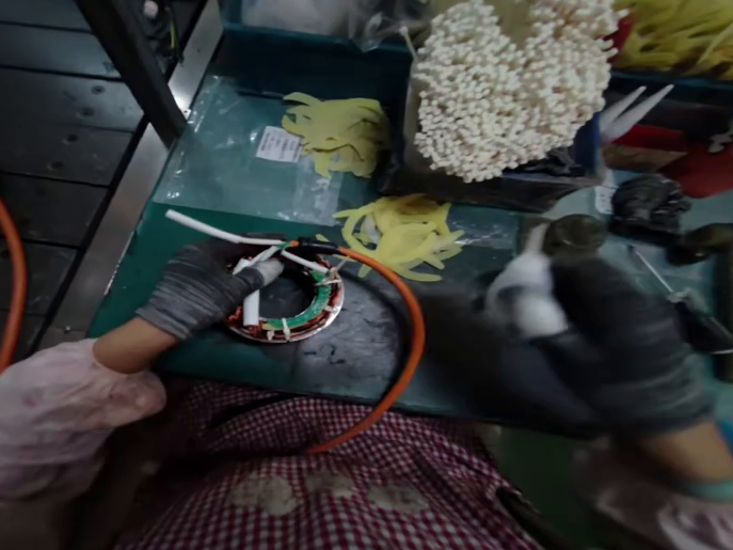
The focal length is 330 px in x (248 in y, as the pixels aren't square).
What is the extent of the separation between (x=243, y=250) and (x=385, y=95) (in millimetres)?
317

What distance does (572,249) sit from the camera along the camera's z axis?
1.340ft

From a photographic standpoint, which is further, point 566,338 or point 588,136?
point 588,136

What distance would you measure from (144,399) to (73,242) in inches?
9.61

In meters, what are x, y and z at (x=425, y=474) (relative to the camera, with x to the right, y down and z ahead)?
(0.051, 0.238, 0.303)

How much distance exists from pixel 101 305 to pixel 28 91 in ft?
1.297

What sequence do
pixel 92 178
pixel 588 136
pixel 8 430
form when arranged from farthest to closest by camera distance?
1. pixel 588 136
2. pixel 92 178
3. pixel 8 430

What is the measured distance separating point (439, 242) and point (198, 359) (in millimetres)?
299

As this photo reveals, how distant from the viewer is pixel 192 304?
222 mm

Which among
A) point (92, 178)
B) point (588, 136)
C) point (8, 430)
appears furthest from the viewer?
point (588, 136)

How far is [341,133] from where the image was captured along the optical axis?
0.404 meters

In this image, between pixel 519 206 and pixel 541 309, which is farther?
pixel 519 206

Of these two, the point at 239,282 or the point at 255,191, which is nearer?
the point at 239,282

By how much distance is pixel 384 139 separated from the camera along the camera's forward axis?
421 mm

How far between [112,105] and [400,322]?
48.7cm

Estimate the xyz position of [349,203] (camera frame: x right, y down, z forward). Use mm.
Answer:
(-23, -107, 388)

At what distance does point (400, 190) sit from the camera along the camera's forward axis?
1.295 feet

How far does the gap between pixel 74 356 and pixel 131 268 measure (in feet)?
0.486

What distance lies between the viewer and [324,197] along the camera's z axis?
38.1 cm

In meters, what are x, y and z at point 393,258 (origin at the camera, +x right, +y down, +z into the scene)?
(0.024, -0.022, 0.372)

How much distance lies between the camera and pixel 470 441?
46.2cm

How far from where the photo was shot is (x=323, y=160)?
1.320 ft

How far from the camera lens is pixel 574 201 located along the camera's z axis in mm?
453
